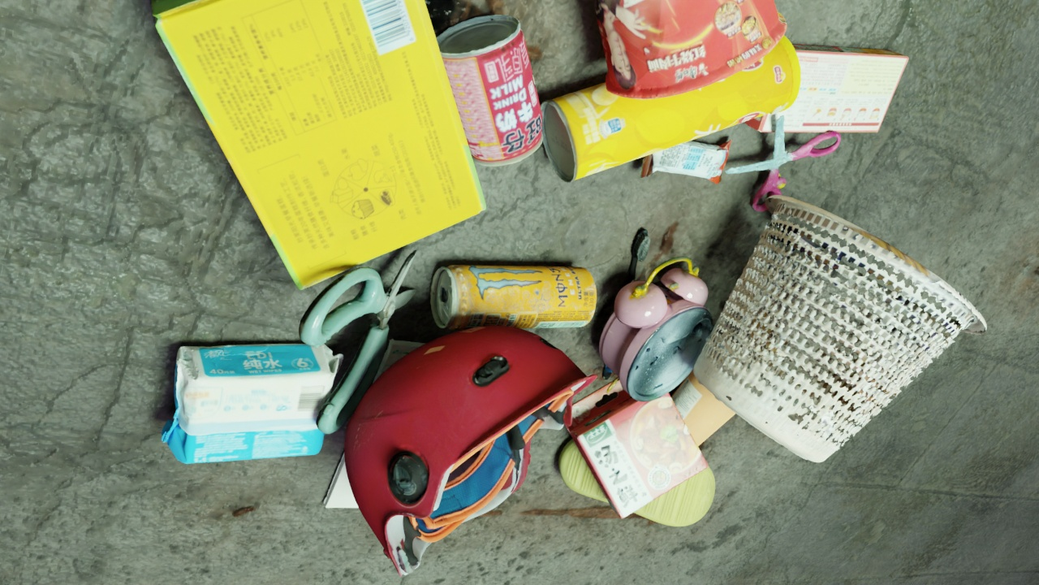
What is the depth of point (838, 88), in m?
0.699
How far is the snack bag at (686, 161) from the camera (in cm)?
69.1
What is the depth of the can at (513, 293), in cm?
68.1
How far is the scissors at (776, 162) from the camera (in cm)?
72.7
